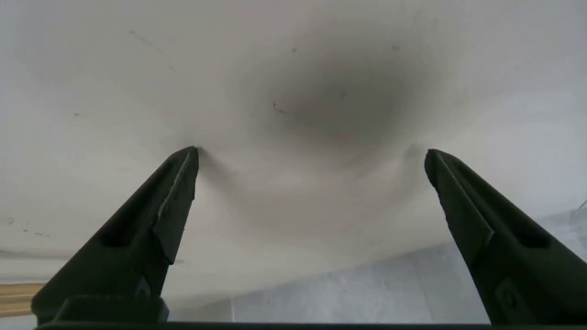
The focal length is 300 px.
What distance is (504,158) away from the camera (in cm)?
18.6
